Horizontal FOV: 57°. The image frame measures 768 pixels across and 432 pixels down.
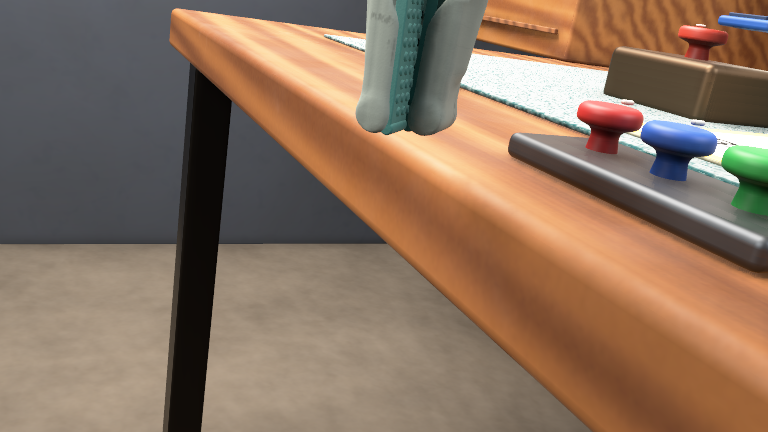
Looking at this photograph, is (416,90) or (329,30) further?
(329,30)

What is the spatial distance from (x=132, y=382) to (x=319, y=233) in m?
0.975

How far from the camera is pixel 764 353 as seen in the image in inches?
6.38

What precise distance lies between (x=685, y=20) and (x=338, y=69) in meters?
0.904

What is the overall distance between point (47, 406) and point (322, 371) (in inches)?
21.43

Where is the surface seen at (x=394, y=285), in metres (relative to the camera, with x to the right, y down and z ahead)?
(0.031, 0.202, 2.081)

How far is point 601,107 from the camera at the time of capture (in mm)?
302

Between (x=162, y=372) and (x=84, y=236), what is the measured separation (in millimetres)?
720

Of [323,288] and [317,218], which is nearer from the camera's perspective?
[323,288]

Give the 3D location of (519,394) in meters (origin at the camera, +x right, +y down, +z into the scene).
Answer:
(0.303, 0.399, 1.599)

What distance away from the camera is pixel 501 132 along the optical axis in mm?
394

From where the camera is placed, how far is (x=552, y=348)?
221 mm

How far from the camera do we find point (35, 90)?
6.009 ft

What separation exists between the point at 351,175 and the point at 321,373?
124.2cm

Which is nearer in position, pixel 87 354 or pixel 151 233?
pixel 87 354

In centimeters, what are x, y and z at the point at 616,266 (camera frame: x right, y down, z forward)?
(6.7, 1.4, 20.5)

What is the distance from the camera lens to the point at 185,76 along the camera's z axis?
6.456 ft

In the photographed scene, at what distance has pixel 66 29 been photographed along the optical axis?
71.37 inches

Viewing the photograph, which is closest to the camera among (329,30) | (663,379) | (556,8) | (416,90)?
(663,379)

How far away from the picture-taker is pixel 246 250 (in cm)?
215.9

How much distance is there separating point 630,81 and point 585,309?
480 mm

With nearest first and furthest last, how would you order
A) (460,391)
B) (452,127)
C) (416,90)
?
(416,90) → (452,127) → (460,391)

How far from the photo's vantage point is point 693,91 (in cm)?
57.3
